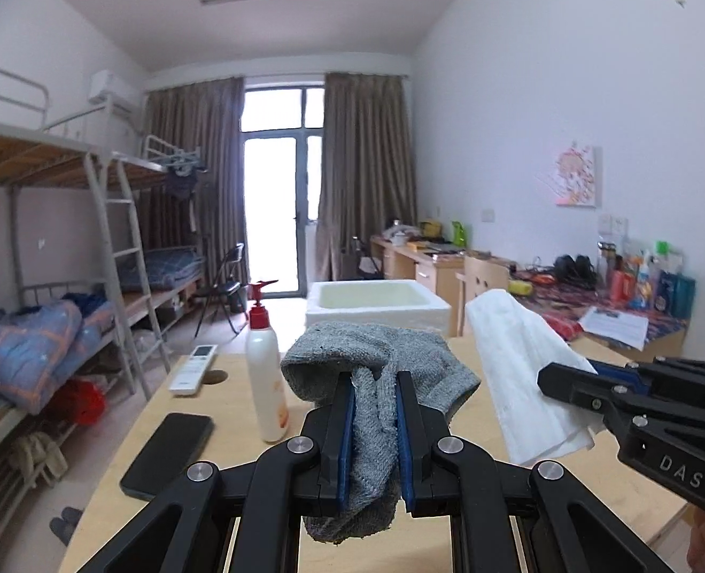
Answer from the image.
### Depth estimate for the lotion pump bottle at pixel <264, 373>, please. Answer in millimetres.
Approximately 354 mm.

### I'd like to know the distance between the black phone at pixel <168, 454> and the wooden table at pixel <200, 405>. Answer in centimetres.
Approximately 13.3 cm.

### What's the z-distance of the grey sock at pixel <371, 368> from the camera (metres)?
Approximately 0.116 m.

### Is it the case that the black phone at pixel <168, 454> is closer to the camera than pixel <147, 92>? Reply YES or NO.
YES.

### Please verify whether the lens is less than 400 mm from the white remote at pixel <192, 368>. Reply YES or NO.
NO.

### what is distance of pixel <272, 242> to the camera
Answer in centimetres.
Approximately 383.4 cm.

